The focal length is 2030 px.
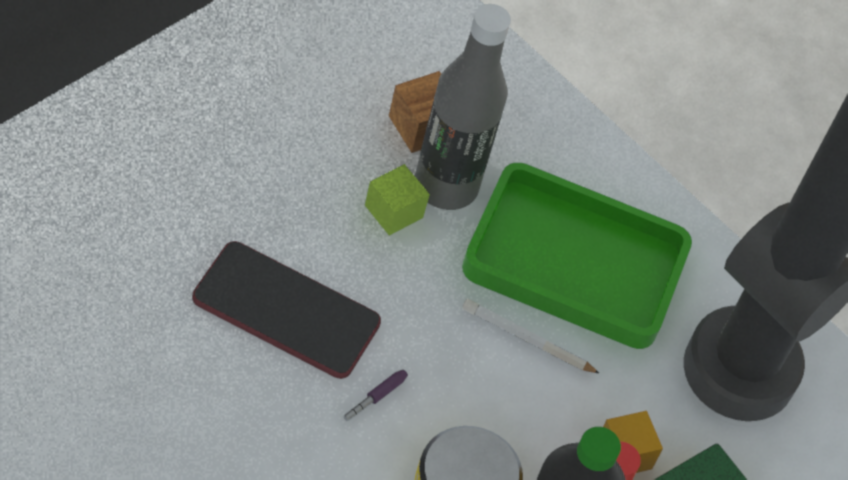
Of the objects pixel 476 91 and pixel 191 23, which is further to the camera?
pixel 191 23

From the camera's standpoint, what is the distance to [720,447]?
1684mm

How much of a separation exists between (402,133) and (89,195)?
0.289 m

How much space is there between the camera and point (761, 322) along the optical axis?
1.652 m

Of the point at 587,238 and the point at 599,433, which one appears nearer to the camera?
the point at 599,433

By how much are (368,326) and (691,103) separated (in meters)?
1.468

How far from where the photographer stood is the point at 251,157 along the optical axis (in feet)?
5.952

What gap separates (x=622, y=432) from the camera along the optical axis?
1.671 metres

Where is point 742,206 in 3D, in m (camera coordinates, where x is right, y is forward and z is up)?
(0.470, 2.995, 0.049)

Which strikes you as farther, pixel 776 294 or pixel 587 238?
pixel 587 238

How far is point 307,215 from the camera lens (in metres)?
1.788

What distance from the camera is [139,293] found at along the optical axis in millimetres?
1718

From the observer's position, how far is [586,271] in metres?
1.797

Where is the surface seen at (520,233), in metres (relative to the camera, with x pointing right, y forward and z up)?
(0.086, 1.809, 0.006)

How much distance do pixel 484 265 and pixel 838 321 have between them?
1271mm

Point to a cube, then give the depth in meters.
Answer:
(396,199), 1.766 meters

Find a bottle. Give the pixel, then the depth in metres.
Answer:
(466,114), 1.701 metres

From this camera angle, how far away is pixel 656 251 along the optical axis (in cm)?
182.0

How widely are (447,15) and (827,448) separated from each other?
21.60 inches
